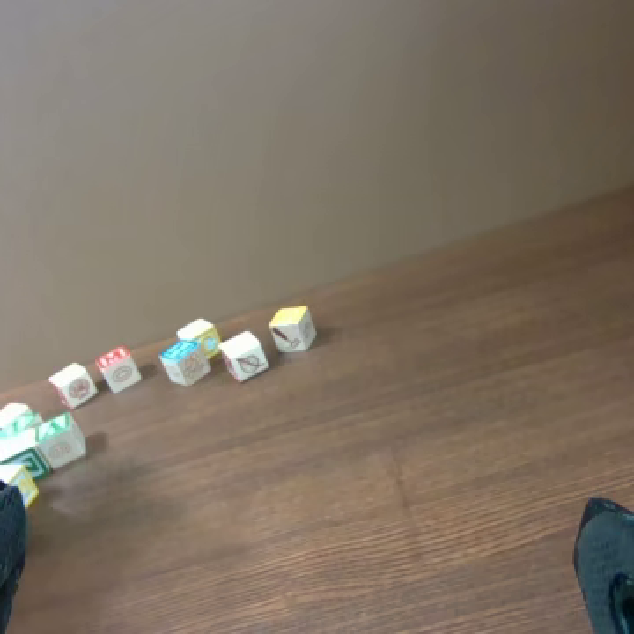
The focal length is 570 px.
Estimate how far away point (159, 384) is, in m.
0.552
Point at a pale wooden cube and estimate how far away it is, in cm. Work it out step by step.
Position in the image: (245, 360)
Opposite edges: (234, 336), (254, 376)
Size in pixels = sqrt((254 - 234)**2 + (376 - 336)**2) = 45 px
Actual size ~ 3.9 cm
Depth = focal length * actual size / size in pixels = 570 * 3.9 / 45 = 49.4 cm
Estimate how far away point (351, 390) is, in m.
0.449
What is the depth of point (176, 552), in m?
0.354
